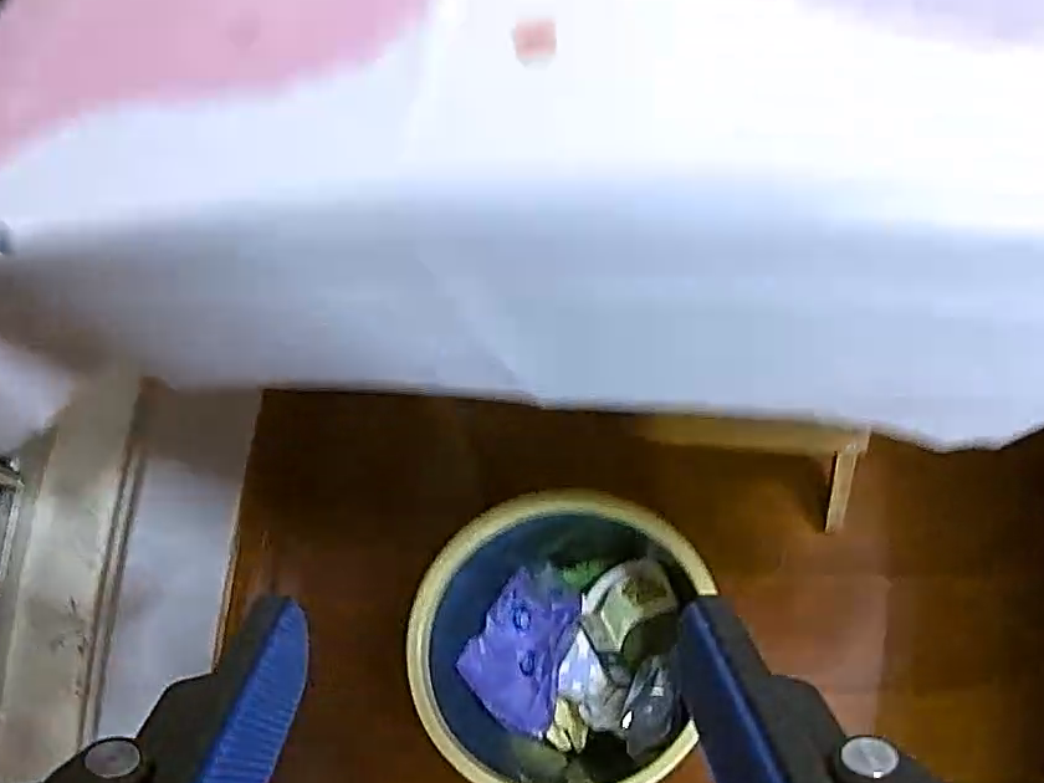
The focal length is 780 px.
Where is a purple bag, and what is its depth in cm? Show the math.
Location: (505, 666)
Edge pixels: (476, 635), (558, 658)
Apparent size = sqrt((558 - 476)^2 + (658 - 635)^2) = 85 px
True size ≈ 7.3 cm
Depth = focal length * true size / apparent size = 780 * 7.3 / 85 = 67.0 cm
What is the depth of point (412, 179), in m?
0.195
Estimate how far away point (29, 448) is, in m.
0.660
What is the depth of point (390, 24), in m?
0.224
